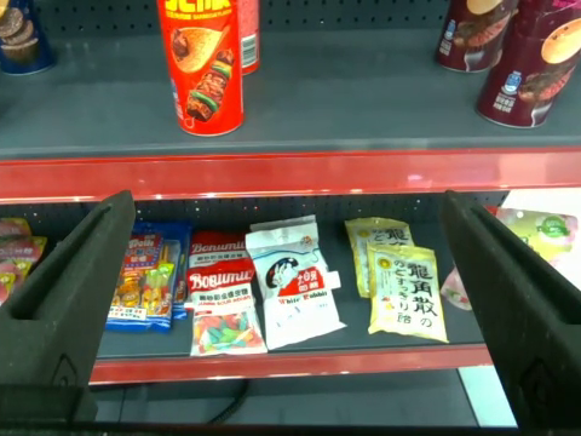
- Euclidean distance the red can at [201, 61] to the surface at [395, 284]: 576 mm
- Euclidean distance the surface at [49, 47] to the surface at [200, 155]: 296 mm
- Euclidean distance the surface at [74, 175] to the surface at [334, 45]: 384 mm
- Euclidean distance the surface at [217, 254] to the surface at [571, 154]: 562 mm
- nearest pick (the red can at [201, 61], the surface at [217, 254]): the red can at [201, 61]
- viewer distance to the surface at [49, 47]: 479 mm
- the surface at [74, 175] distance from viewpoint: 354 mm
